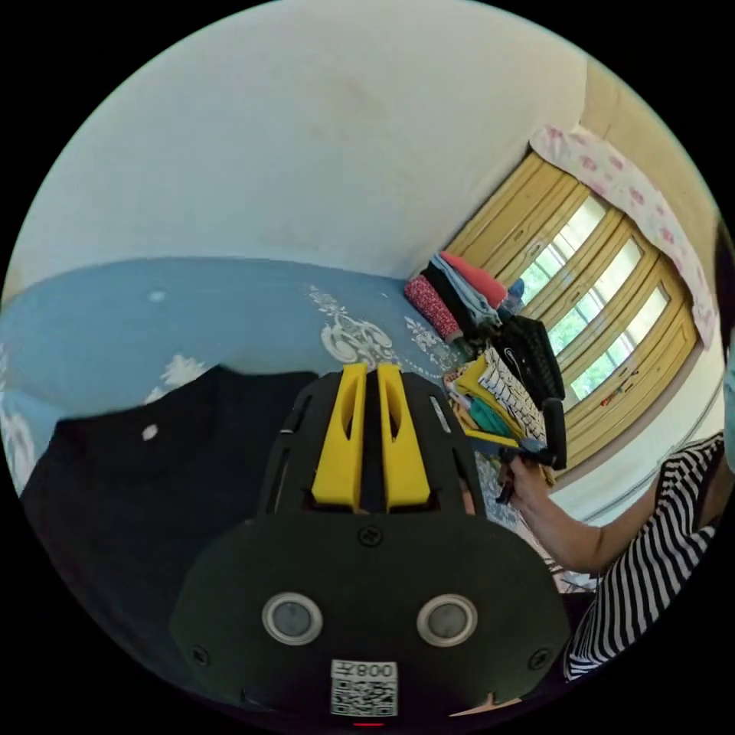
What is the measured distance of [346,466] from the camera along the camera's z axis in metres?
0.07

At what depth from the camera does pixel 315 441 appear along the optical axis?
78mm

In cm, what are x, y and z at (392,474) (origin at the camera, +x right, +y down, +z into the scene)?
(0.7, 3.3, 6.8)

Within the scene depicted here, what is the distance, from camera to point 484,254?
126.1 centimetres

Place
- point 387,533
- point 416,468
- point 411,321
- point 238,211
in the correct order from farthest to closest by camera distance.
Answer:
point 411,321, point 238,211, point 416,468, point 387,533

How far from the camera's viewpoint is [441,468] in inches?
2.72

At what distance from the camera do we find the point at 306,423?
0.09 m

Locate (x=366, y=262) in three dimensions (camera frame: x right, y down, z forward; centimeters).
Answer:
(-2.6, -57.6, 101.6)

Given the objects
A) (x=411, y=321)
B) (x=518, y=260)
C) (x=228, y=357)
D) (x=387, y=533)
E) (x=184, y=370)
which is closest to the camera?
(x=387, y=533)

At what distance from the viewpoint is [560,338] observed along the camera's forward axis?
1.21 metres

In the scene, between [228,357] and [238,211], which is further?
[238,211]

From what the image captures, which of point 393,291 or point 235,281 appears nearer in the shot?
point 235,281

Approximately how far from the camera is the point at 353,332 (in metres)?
0.61

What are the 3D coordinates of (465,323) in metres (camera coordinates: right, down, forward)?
(0.473, -0.260, 0.999)

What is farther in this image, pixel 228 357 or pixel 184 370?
pixel 228 357

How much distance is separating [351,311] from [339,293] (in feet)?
0.33

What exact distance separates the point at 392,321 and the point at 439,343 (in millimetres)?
291

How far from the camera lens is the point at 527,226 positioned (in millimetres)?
1022

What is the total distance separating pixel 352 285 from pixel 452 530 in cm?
89.5

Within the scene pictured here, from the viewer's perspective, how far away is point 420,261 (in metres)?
1.37

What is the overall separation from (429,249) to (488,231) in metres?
0.47

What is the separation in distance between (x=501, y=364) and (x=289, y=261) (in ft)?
2.74

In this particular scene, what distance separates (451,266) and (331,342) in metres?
0.84
